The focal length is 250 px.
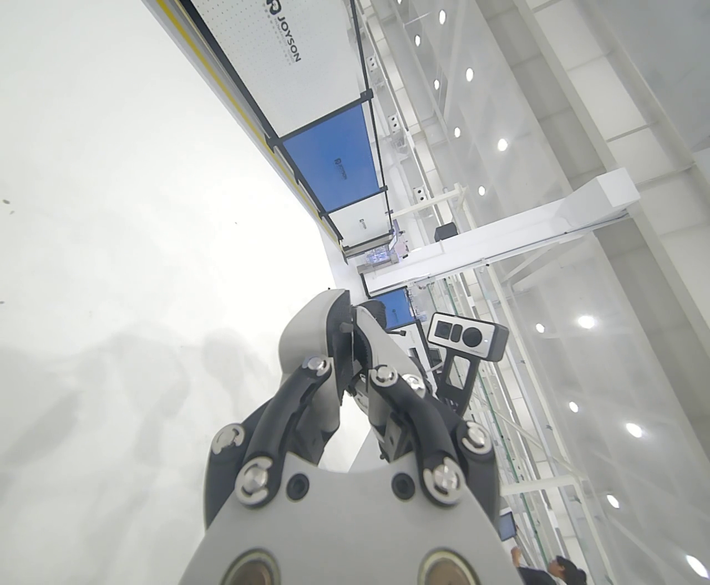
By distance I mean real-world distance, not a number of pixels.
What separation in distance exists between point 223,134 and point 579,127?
4.298 meters

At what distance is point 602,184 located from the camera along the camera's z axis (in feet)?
7.712

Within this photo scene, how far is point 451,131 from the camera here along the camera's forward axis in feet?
14.648

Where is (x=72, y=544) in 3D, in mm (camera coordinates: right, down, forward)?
(-117, 103, 104)

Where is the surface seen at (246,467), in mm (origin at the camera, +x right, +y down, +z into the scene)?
(-25, 42, 61)

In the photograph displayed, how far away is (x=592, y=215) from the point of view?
247.4 centimetres

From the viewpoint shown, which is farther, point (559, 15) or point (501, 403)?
point (501, 403)

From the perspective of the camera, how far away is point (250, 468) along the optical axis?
6.1 cm

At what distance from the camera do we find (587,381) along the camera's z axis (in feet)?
11.031

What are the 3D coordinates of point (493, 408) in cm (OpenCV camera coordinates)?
(272.2, 203.4, 463.5)

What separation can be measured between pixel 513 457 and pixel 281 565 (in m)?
6.092

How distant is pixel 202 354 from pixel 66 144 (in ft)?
0.496

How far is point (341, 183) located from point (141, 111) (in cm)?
231.9

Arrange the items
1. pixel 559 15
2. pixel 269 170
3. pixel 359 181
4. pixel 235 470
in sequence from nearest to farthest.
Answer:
pixel 235 470 → pixel 269 170 → pixel 359 181 → pixel 559 15

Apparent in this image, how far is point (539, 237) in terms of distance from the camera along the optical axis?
2746mm

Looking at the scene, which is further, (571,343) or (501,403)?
(501,403)

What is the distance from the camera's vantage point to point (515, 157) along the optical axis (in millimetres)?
3542

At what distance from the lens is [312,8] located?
1.262 metres

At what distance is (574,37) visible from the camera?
2813 mm

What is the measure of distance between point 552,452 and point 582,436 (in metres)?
0.702

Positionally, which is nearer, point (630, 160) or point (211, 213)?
point (211, 213)

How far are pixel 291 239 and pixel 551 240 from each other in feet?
10.867

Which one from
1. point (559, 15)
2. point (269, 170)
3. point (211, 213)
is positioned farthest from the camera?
point (559, 15)
